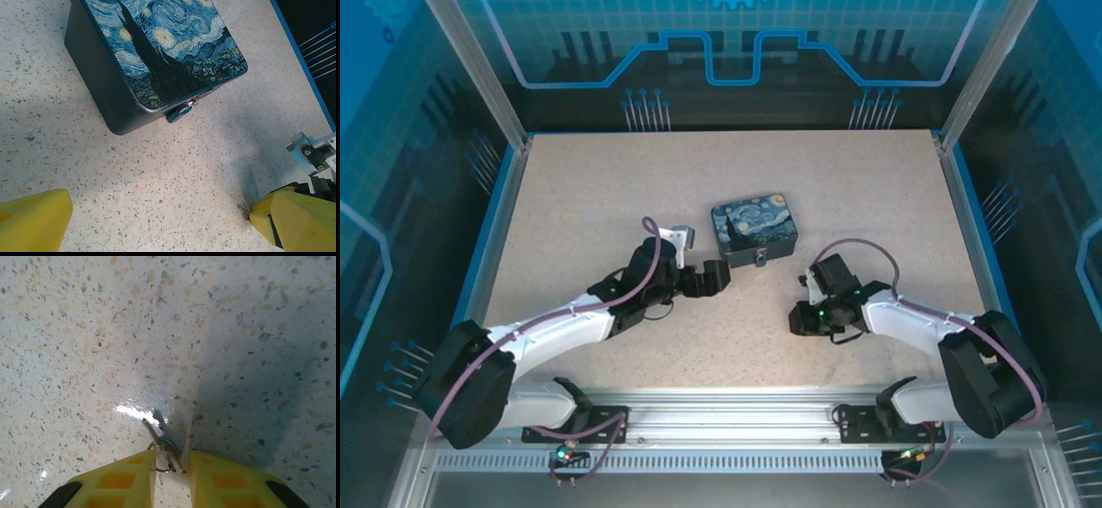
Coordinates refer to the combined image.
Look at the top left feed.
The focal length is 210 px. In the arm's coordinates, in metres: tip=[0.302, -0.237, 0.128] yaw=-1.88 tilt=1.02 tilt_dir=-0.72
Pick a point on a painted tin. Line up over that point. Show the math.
Painted tin: at (157, 47)
Spot straight below the gripper: (100, 208)
Offset right in the picture ≈ 0.011 m
Offset up in the picture ≈ 0.130 m
Picture right, in the arm's axes = (cos(yaw), sin(yaw)) = (cos(-1.88), sin(-1.88)) = (-0.304, -0.953)
Picture up, in the arm's axes = (-sin(yaw), cos(yaw)) = (0.953, -0.304)
Move = offset right · picture right + offset up · picture up = 0.011 · (-0.304, -0.953) + 0.130 · (0.953, -0.304) = (0.121, -0.050) m
Target = tip + move = (0.302, -0.237) + (0.121, -0.050) = (0.423, -0.287) m
Distance to move = √(0.121² + (-0.050)²) = 0.131 m
Lined up before moving (within 0.02 m)? 0.131 ≥ 0.02, so no
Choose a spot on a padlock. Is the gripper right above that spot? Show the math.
Padlock: at (180, 111)
Spot straight below the gripper: (100, 208)
Offset right in the picture ≈ 0.068 m
Offset up in the picture ≈ 0.104 m
Picture right, in the arm's axes = (cos(yaw), sin(yaw)) = (cos(-1.88), sin(-1.88)) = (-0.304, -0.953)
Picture up, in the arm's axes = (-sin(yaw), cos(yaw)) = (0.953, -0.304)
Move = offset right · picture right + offset up · picture up = 0.068 · (-0.304, -0.953) + 0.104 · (0.953, -0.304) = (0.078, -0.096) m
Target = tip + move = (0.302, -0.237) + (0.078, -0.096) = (0.380, -0.333) m
Distance to move = √(0.078² + (-0.096)²) = 0.124 m
Lined up (within 0.02 m)? 0.124 ≥ 0.02, so no
